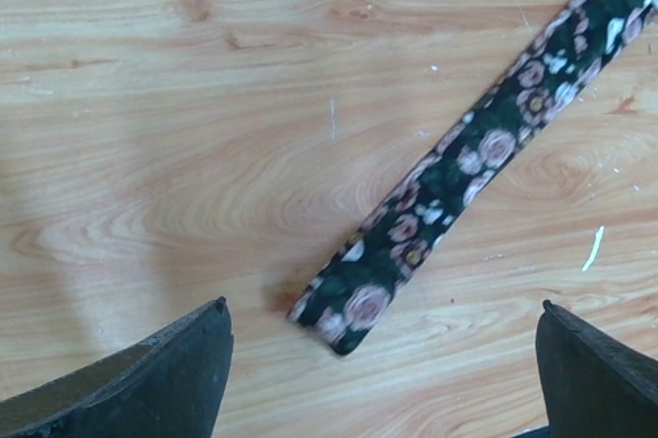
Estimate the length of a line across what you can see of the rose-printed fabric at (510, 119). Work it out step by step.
Real span ≈ 4.0 cm
Endpoints: (483, 94), (531, 139)
Apparent span = √((531 - 483)² + (139 - 94)²) = 66 px
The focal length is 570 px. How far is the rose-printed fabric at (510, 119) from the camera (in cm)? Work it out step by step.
Distance from the camera = focal length × real span / apparent span = 570 × 4.0 / 66 = 34.5 cm
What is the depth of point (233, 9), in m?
0.298
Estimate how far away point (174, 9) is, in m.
0.288
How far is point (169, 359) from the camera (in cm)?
10.4
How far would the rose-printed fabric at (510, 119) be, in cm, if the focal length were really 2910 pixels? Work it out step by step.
Distance from the camera = focal length × real span / apparent span = 2910 × 4.0 / 66 = 176.4 cm
